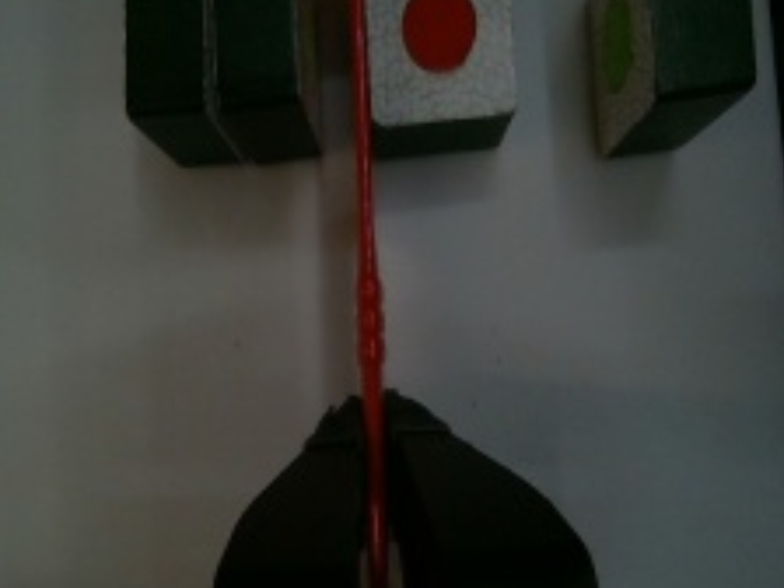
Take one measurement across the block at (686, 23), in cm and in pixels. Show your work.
Actual span ~ 3.8 cm
Opposite edges: (589, 30), (749, 19)
Apparent span = sqrt((749 - 589)**2 + (30 - 19)**2) = 160 px
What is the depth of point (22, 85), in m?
0.170
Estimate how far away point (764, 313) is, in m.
0.147
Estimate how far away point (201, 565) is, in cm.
16.1
